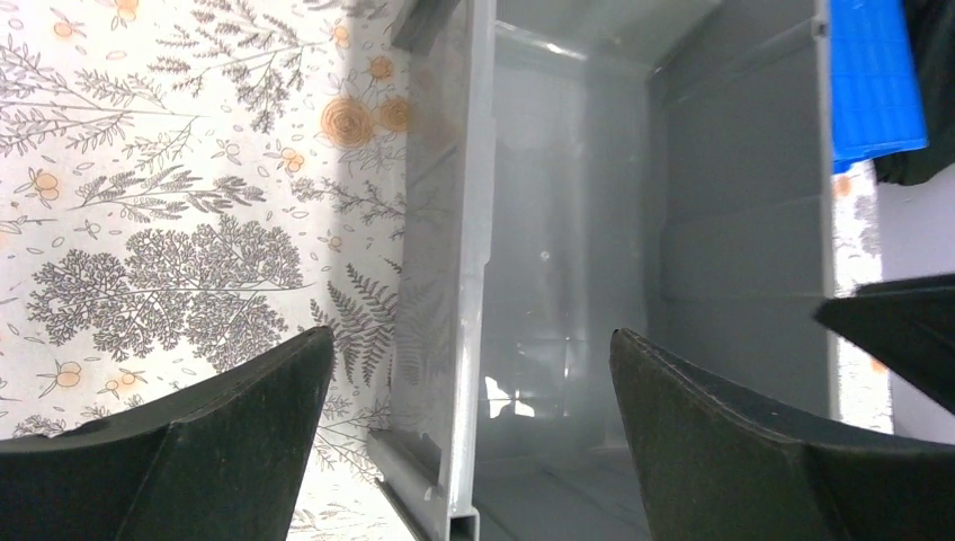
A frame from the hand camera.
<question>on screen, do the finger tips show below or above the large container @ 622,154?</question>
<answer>below</answer>
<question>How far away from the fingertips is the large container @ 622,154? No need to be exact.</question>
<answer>39 cm</answer>
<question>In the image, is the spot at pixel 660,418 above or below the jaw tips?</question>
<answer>below</answer>
